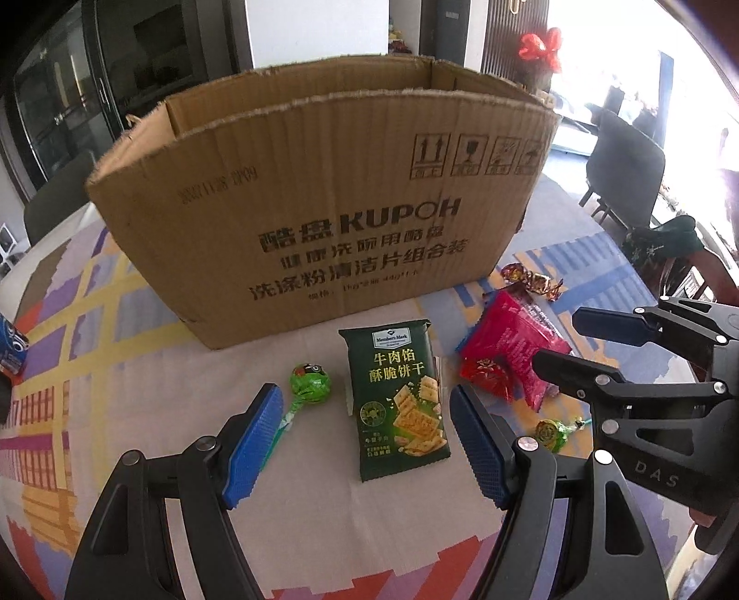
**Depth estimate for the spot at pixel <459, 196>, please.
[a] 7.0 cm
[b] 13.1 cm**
b

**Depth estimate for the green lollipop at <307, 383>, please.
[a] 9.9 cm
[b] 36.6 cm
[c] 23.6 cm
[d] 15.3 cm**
d

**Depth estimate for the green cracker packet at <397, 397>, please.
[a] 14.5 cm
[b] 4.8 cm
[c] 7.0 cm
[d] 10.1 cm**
a

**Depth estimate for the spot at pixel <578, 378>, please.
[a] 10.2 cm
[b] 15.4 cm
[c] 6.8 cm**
a

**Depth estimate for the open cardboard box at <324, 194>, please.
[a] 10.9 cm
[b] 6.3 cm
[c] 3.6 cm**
a

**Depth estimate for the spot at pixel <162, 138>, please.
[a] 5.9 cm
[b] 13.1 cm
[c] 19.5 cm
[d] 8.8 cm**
b

